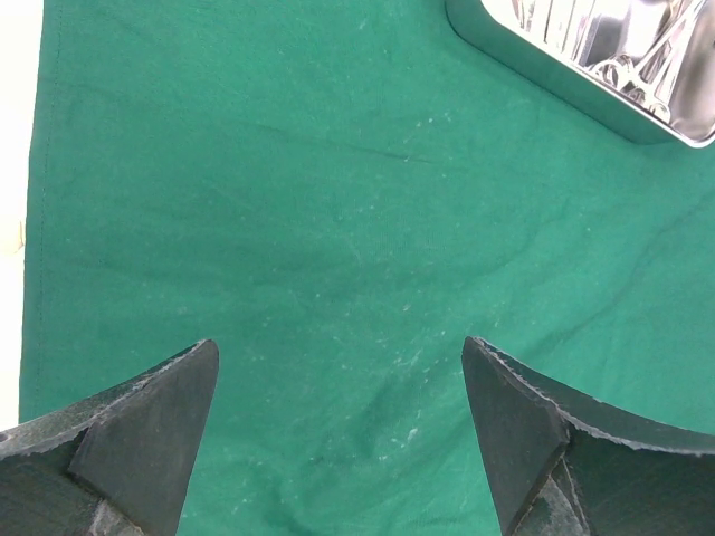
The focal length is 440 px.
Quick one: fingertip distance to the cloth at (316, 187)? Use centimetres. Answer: 14.1 centimetres.
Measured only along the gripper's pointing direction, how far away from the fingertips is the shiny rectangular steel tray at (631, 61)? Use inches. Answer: 10.7 inches.
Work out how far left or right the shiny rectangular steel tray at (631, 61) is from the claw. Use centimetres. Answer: 22.4 centimetres right.
